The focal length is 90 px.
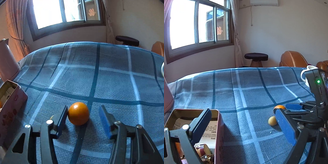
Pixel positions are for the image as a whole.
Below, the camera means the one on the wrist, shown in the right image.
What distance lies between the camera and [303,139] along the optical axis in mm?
47

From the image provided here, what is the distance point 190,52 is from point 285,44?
2.27 meters

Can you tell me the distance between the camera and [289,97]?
0.965 feet

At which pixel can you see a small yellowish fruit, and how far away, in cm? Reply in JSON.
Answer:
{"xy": [272, 120], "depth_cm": 18.7}

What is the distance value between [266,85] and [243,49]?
232.4 centimetres

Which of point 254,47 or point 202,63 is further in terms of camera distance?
point 254,47

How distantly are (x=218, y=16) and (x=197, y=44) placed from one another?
1.02m

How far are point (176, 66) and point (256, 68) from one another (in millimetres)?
1023

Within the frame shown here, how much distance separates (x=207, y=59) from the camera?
138.2 cm

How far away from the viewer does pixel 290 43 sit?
6.458 feet

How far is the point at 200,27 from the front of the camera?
1109 millimetres

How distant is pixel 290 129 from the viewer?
0.07 m

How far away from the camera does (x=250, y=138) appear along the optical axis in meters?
0.16

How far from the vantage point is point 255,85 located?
0.35 m

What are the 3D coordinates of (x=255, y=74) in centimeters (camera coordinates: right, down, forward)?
(4.0, -3.5, 37.9)

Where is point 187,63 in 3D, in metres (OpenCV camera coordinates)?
(-0.823, -0.267, 0.972)

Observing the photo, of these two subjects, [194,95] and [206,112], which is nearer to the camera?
[206,112]
